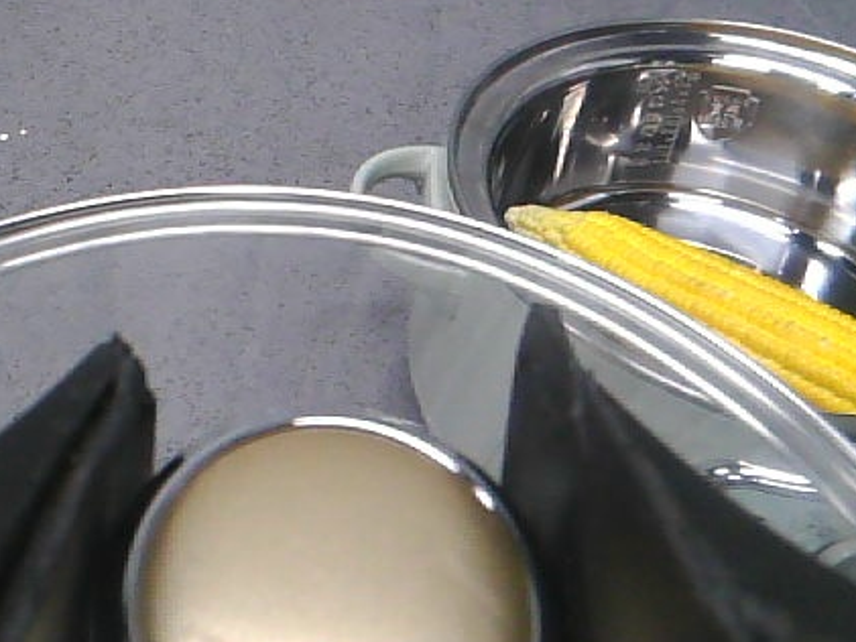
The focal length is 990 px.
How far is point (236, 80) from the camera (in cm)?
65.7
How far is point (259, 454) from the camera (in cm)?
10.3
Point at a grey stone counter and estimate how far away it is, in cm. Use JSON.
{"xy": [5, 78], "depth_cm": 64.5}
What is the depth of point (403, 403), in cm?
44.5
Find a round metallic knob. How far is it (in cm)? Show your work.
Position in the image: (332, 580)
Edge pixels: (127, 572), (533, 572)
Size in pixels = 533 - 127 = 406 px
True size ≈ 3.9 cm
Depth = focal length * true size / size in pixels = 990 * 3.9 / 406 = 9.5 cm
